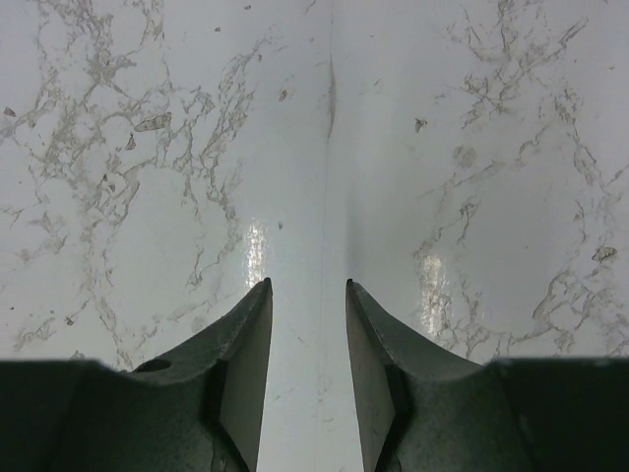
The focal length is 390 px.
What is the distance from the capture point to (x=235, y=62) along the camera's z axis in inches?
9.38

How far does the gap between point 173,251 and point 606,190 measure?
0.26 meters

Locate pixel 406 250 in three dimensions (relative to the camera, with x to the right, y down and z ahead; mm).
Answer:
(55, 9, 231)

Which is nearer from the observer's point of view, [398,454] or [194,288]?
[398,454]

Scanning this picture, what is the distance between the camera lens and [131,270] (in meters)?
0.25

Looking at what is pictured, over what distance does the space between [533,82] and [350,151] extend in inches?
4.32

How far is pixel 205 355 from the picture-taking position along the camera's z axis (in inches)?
3.17

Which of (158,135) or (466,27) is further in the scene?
(158,135)

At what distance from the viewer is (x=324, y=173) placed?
23.5 centimetres

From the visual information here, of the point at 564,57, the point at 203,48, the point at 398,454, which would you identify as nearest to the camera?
the point at 398,454

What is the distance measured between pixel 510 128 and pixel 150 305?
9.79 inches

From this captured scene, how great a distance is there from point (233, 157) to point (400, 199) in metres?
0.11

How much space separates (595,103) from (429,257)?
12.5 centimetres

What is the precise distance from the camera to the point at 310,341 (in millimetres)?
241

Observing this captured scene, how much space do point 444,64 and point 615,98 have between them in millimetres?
95

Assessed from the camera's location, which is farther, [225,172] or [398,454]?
[225,172]

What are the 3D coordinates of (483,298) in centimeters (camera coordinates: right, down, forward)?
(10.0, 3.7, 22.6)

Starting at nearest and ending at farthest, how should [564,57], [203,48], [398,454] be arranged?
1. [398,454]
2. [564,57]
3. [203,48]

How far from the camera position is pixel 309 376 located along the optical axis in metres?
0.24

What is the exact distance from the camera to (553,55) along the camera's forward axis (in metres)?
0.21

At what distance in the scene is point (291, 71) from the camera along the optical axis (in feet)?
0.77

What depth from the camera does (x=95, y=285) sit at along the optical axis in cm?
25.7

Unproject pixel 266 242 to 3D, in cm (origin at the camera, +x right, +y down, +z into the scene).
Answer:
(-3.0, 0.4, 24.1)
